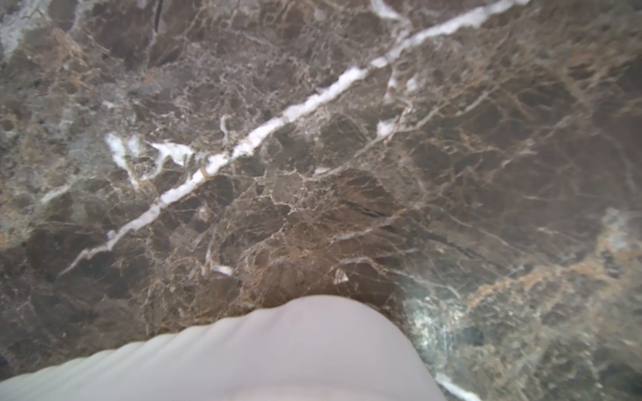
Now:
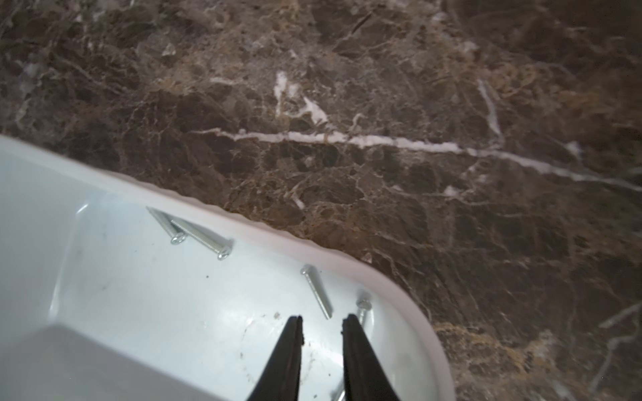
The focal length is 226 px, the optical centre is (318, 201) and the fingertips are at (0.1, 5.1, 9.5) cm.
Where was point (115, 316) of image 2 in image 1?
out of view
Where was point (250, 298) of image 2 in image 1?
out of view
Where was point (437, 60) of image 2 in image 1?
out of view
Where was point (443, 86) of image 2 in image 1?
[296, 10]
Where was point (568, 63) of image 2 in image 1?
out of view
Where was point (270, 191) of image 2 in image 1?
[184, 280]
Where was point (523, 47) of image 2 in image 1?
out of view
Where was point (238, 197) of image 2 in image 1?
[155, 312]
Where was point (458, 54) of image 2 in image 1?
out of view
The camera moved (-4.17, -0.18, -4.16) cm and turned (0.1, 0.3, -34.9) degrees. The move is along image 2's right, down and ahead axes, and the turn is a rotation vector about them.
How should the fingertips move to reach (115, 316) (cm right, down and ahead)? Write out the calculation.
Same point in image 1: out of view, so can't triangulate
Estimated depth ≈ 15.7 cm
Right of the camera ≈ -14.2 cm
Down from the camera ≈ 7.5 cm
From the fingertips = (right, down, depth) − fingertips = (-14.2, 7.5, 15.7) − (0.1, 5.1, 9.5) = (-14.3, 2.4, 6.2) cm
Between the fingers? no
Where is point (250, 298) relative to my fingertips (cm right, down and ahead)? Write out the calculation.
Same point in image 1: out of view, so can't triangulate
Estimated depth ≈ 14.6 cm
Right of the camera ≈ -4.4 cm
Down from the camera ≈ 5.8 cm
From the fingertips = (right, down, depth) − fingertips = (-4.4, 5.8, 14.6) − (0.1, 5.1, 9.5) = (-4.5, 0.7, 5.1) cm
Between the fingers? no
